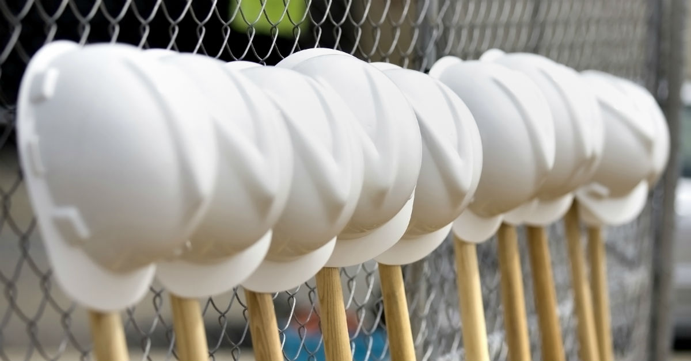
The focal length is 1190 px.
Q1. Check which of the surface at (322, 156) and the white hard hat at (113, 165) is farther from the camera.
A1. The surface at (322, 156).

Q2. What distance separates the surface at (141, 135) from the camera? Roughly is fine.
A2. Roughly 1.2m.

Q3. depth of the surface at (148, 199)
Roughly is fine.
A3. Roughly 1.2m.

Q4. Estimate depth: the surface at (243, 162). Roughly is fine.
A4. Roughly 1.3m.

